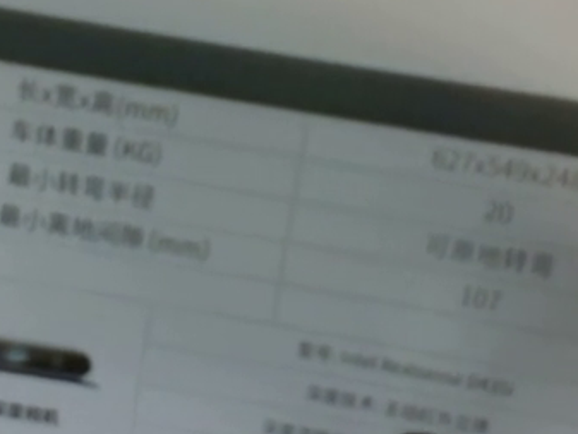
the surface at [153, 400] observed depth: 12.8 centimeters
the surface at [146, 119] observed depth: 12.3 centimeters
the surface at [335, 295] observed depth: 12.6 centimeters
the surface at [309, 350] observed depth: 12.7 centimeters
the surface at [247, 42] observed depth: 12.2 centimeters
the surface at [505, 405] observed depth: 12.8 centimeters
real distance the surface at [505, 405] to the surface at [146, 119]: 5.5 centimeters
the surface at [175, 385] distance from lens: 12.8 centimeters
